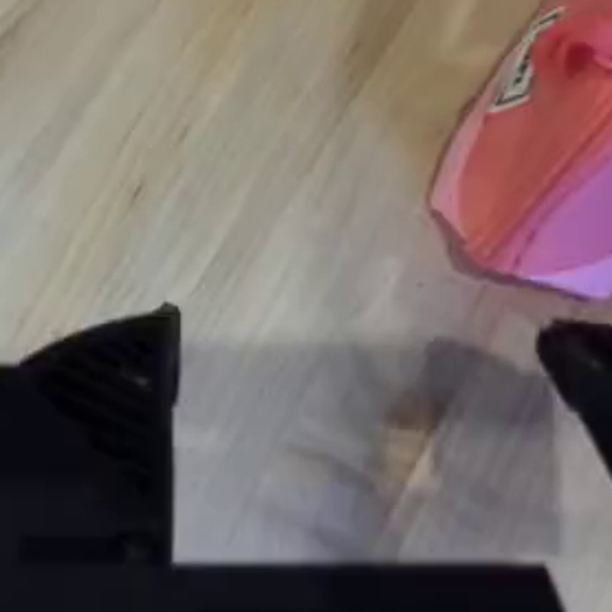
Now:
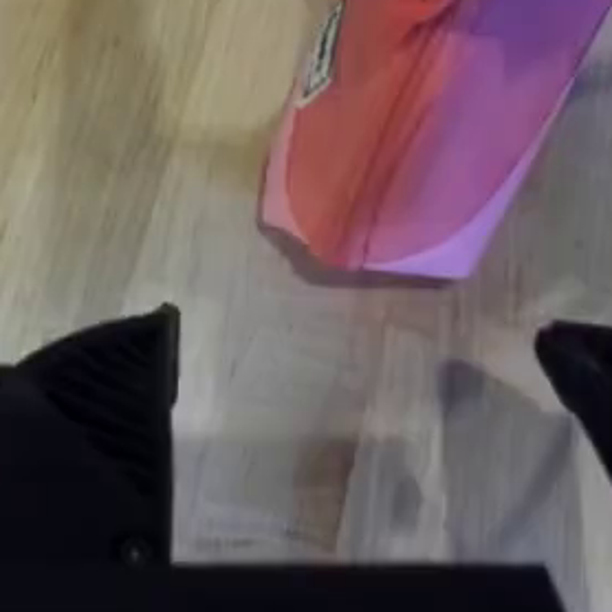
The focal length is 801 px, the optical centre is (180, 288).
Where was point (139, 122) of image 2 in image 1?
[336, 60]
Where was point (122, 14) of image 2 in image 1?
out of view
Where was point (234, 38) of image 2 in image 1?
[447, 1]
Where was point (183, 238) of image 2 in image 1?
[347, 179]
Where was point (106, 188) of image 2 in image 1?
[289, 114]
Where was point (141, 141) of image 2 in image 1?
[333, 79]
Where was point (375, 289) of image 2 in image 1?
[511, 273]
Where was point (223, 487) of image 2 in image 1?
[323, 407]
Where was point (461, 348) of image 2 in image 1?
hidden
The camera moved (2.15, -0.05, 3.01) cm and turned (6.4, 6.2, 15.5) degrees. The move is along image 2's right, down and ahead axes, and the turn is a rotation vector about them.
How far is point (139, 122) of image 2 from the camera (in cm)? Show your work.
Same point in image 1: (336, 60)
Lens distortion: small
Corrected for the turn = (336, 60) rotated by (-6.4, -6.2, -15.5) degrees = (194, 135)
Parallax in x = 194 - 139 = 55 px
Pixels from centre = 194 - 180 = 14 px
Depth = (focal length * move right - pixels from centre * move ahead) / parallax = (801 * 2.15 - 14 * 3.01) / 55 = (1722.15 - 42.14) / 55 = 1680.01 / 55 = 30.5 cm
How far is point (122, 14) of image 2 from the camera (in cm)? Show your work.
Same point in image 1: out of view, so can't triangulate
Depth ~ 32.4 cm
